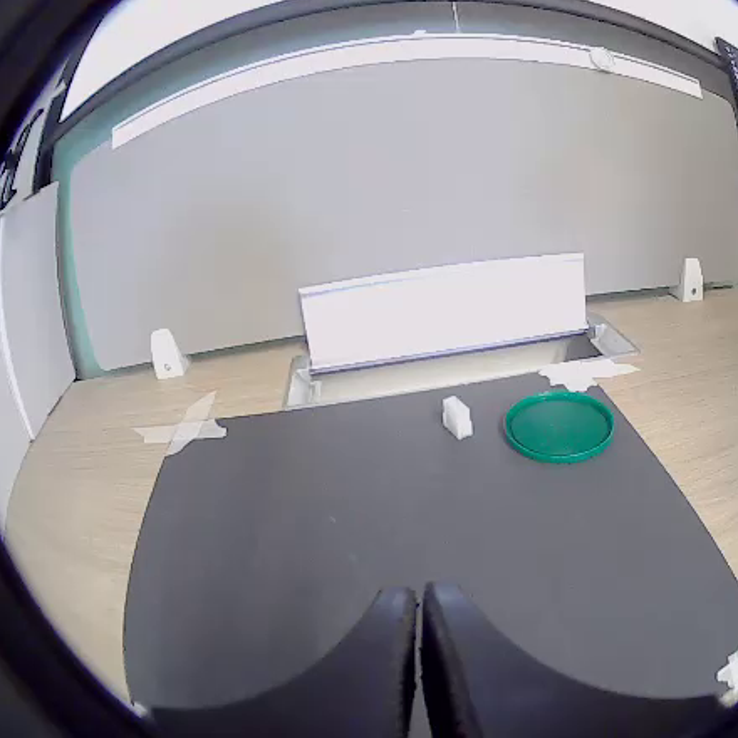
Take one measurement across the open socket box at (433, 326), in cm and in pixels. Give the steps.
Physical size: about 31.4 cm
Edges: (307, 345), (586, 305)
Apparent size = sqrt((586 - 307)^2 + (345 - 305)^2) = 282 px
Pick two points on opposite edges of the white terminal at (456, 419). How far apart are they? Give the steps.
Physical size: about 3.4 cm
Edges: (452, 395), (460, 440)
Apparent size = sqrt((460 - 452)^2 + (440 - 395)^2) = 46 px
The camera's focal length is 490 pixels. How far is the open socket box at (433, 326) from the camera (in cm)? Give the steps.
Distance from the camera = focal length * physical size / apparent size = 490 * 31.4 / 282 = 54.6 cm
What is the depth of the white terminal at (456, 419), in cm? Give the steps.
Distance from the camera = focal length * physical size / apparent size = 490 * 3.4 / 46 = 36.2 cm
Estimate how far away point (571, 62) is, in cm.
40.8
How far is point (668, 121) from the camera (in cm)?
44.7
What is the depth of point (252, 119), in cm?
39.8
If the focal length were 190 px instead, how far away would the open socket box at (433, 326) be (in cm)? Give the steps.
Distance from the camera = focal length * physical size / apparent size = 190 * 31.4 / 282 = 21.2 cm
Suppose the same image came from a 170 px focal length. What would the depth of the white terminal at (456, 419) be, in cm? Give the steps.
Distance from the camera = focal length * physical size / apparent size = 170 * 3.4 / 46 = 12.6 cm
